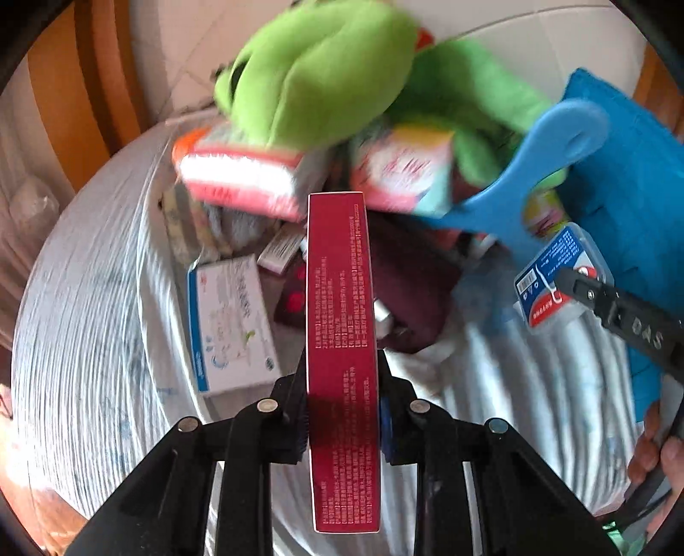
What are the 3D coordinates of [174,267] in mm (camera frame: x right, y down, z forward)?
(-160, -21, 217)

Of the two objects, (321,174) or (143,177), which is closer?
(321,174)

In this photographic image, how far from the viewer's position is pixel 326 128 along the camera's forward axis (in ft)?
0.424

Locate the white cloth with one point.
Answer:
[98, 325]

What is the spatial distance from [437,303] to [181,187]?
0.259m

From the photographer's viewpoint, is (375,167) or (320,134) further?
(375,167)

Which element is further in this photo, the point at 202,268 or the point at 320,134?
the point at 202,268

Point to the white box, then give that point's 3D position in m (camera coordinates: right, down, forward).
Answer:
[233, 329], at (-0.087, 0.033, 0.198)

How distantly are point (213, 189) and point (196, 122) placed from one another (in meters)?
0.365

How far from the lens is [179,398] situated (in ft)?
0.559

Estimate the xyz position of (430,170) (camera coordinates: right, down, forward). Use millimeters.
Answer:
(69, -91, 180)

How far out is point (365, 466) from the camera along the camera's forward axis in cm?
7.5

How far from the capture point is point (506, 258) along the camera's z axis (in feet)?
0.876

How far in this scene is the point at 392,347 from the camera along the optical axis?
0.662 ft

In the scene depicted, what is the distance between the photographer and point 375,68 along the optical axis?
10.5 centimetres

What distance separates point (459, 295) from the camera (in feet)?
0.794

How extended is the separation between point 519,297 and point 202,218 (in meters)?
0.334

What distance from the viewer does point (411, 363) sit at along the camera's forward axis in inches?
7.68

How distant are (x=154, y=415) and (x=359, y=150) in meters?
0.280
